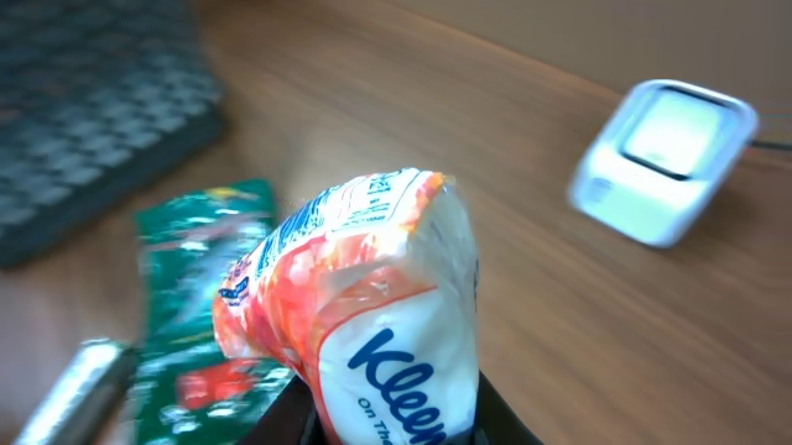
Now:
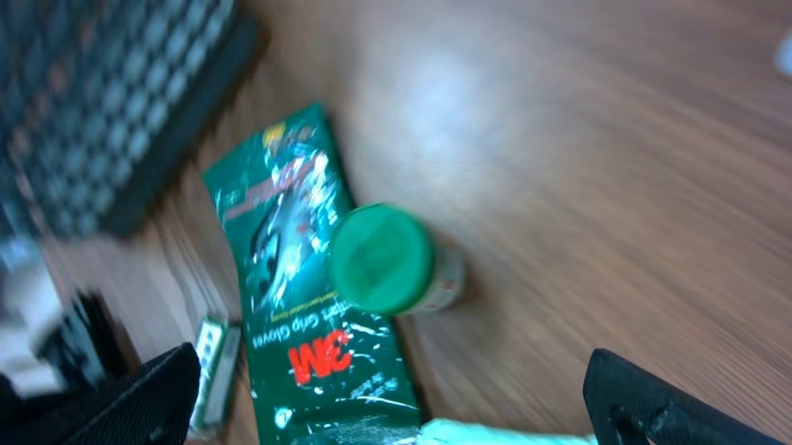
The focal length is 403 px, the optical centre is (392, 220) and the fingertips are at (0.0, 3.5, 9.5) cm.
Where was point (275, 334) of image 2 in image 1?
[174, 357]
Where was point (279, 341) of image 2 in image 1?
[175, 365]
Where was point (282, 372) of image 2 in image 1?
[170, 397]
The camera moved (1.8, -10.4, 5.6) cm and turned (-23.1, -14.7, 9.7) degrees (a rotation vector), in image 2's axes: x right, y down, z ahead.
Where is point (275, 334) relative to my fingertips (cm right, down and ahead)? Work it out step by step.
Same point in image 1: (174, 357)
Lens distortion: small
With the camera's turn undone = (174, 357) rotated by (23.1, 14.7, -9.7) degrees = (312, 207)
Parallax in y = 207 - 334 = -127 px
Pixels from centre = 207 - 220 = -13 px
Depth = (focal length × move down - pixels from centre × move ahead) / parallax = (403 × (-10.4) - (-13) × 5.6) / (-127) = (-4191.2 - (-72.8)) / (-127) = -4118.4 / (-127) = 32.4 cm
Right of the camera = (x - centre x) × depth / focal length = (275 - 392) × 32.4 / 403 = -9.4 cm
Down from the camera = (y - centre y) × depth / focal length = (334 - 220) × 32.4 / 403 = 9.2 cm
From the fingertips = (right, down, depth) - fingertips = (-9.4, 9.2, 32.4) - (0.0, 3.5, 9.5) = (-9.4, 5.7, 22.9) cm
Between the fingers? no
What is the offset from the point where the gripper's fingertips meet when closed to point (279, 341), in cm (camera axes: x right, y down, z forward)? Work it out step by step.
Same point in image 1: (175, 365)
Lens distortion: small
With the camera's turn undone = (175, 365) rotated by (23.1, 14.7, -9.7) degrees = (315, 213)
Parallax in y = 213 - 341 = -128 px
Pixels from centre = 213 - 220 = -7 px
Depth = (focal length × move down - pixels from centre × move ahead) / parallax = (403 × (-10.4) - (-7) × 5.6) / (-128) = (-4191.2 - (-39.2)) / (-128) = -4152 / (-128) = 32.4 cm
Right of the camera = (x - centre x) × depth / focal length = (279 - 392) × 32.4 / 403 = -9.1 cm
Down from the camera = (y - centre y) × depth / focal length = (341 - 220) × 32.4 / 403 = 9.7 cm
From the fingertips = (right, down, depth) - fingertips = (-9.1, 9.7, 32.4) - (0.0, 3.5, 9.5) = (-9.1, 6.2, 22.9) cm
Between the fingers? no
